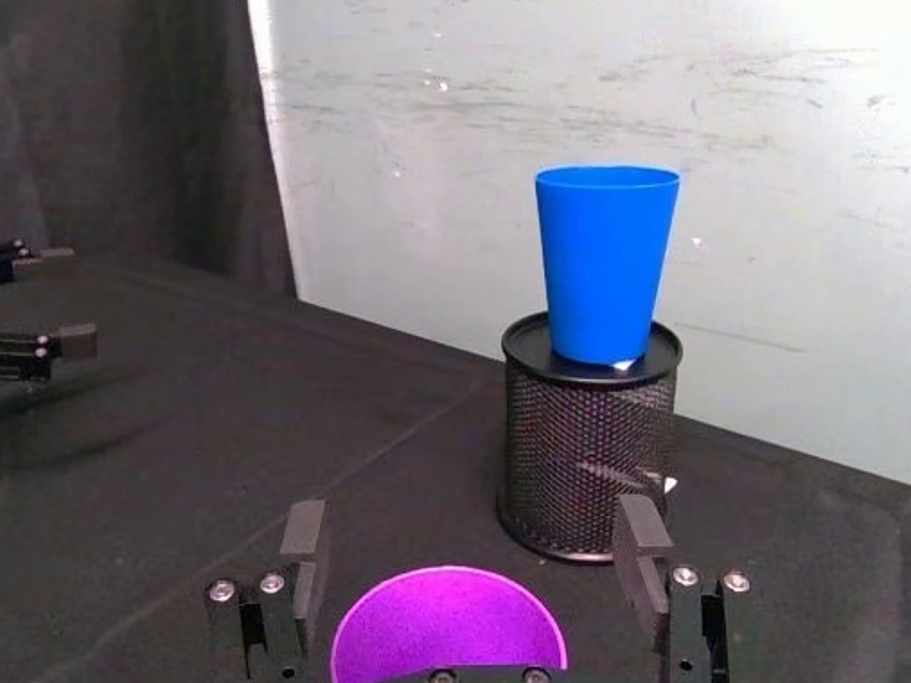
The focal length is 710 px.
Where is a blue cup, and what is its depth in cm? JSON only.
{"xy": [606, 216], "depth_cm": 29.0}
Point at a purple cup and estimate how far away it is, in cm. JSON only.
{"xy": [423, 620], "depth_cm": 22.3}
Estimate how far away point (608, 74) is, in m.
0.707
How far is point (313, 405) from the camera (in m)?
0.491
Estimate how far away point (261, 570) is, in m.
0.335
